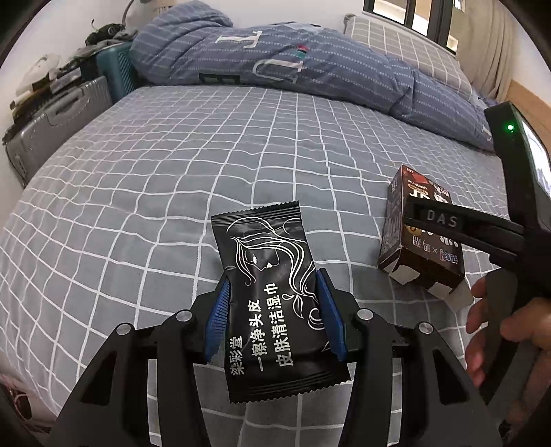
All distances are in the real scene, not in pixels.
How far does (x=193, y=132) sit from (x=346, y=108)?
0.46 meters

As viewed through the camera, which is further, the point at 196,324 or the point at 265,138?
the point at 265,138

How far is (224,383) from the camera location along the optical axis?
0.12m

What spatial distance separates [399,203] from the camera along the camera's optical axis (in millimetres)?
205

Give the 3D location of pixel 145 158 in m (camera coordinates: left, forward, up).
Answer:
(0.207, 0.285, 0.109)

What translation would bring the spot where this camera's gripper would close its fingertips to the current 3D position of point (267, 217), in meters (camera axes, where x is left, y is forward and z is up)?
(0.004, 0.007, 0.040)

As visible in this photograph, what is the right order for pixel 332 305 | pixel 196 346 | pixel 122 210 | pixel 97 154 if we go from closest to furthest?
pixel 196 346, pixel 332 305, pixel 122 210, pixel 97 154

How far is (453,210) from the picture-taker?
94 millimetres

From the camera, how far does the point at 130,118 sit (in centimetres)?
41.5

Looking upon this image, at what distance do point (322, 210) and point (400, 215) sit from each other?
0.288 ft

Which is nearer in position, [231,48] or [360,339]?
[360,339]

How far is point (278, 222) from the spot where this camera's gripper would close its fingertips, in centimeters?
3.8

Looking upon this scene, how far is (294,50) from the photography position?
486mm

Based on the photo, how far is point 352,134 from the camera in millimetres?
416

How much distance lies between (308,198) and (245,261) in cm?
14.8

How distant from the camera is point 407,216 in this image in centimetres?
12.7

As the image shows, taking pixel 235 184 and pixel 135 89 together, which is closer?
pixel 235 184

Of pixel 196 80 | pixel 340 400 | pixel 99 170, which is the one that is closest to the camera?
pixel 340 400

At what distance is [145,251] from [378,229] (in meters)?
0.26

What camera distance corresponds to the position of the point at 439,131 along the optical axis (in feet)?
1.88

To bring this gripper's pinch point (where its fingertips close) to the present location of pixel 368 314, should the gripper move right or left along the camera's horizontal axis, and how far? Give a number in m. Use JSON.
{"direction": "right", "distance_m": 0.038}

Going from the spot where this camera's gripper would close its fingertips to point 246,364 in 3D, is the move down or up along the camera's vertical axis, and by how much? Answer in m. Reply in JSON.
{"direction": "down", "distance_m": 0.030}

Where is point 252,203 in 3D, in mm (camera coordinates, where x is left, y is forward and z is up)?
(24, 238, 26)

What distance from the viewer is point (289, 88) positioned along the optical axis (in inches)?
23.18

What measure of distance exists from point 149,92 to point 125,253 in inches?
28.74

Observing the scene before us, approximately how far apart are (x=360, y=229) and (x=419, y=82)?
0.69 meters

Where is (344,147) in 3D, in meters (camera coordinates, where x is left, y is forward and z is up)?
(-0.131, 0.359, 0.145)
